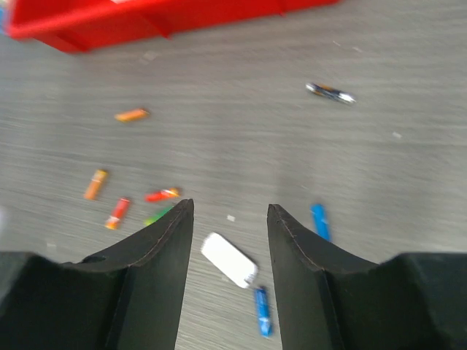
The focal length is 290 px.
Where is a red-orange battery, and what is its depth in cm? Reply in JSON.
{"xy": [112, 222], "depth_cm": 34.5}
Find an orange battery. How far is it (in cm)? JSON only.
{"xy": [99, 176], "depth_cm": 36.4}
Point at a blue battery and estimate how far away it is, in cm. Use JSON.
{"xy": [265, 324], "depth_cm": 25.8}
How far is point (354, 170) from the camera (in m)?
0.254
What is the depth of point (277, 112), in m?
0.290
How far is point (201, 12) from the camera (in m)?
0.300
